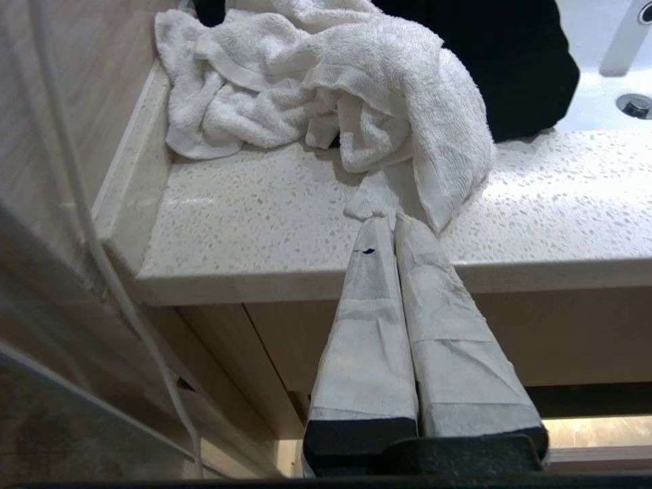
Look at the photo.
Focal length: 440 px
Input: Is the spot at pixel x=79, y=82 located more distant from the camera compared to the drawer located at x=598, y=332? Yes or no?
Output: No
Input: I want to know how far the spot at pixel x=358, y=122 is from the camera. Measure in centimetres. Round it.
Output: 32 centimetres.
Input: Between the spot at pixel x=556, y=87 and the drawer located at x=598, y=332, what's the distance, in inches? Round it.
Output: approx 10 inches
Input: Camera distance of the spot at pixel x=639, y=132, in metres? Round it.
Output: Close to 0.36 metres.
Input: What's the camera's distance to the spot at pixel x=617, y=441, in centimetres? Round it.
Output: About 78 centimetres.
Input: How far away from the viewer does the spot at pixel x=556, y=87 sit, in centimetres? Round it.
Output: About 34 centimetres from the camera.
